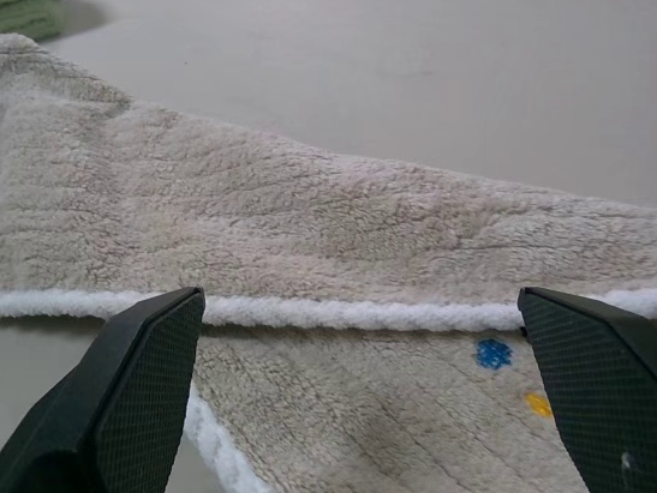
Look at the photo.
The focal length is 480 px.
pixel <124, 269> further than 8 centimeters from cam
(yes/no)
yes
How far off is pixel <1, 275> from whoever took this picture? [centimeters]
16.8 centimeters or so.
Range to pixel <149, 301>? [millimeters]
Estimated at 86 millimeters.
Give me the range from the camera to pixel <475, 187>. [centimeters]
Close to 16.7 centimeters.
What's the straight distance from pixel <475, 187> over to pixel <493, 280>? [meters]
About 0.036 meters apart.
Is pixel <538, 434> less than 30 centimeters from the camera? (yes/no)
yes
